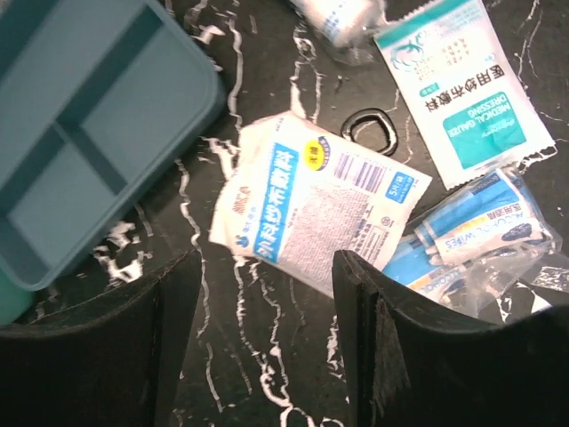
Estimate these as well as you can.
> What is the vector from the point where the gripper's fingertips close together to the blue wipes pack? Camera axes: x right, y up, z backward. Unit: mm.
(107, 11, -35)
